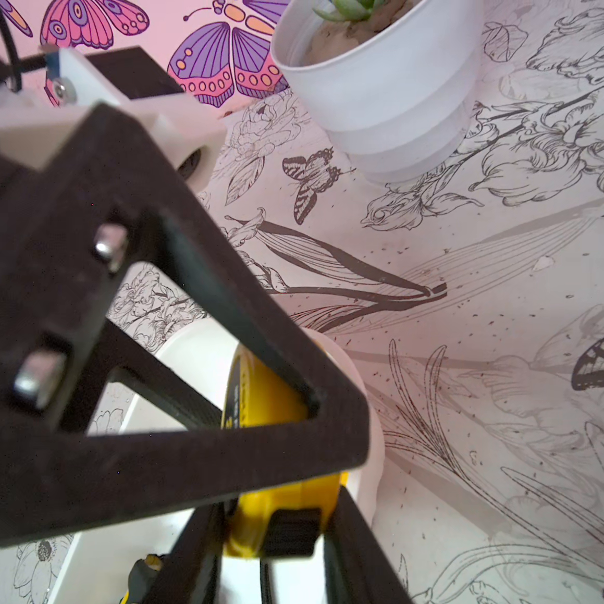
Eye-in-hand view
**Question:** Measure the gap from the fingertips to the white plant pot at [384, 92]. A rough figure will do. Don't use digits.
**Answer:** twenty-one centimetres

